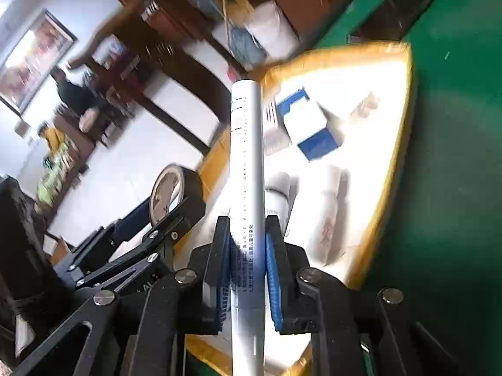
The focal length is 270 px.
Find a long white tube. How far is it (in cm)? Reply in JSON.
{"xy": [247, 297], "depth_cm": 9.5}
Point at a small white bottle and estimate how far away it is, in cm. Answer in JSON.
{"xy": [313, 217], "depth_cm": 18.0}
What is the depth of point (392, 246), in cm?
16.1
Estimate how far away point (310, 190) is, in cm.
19.5
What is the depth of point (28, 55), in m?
3.242
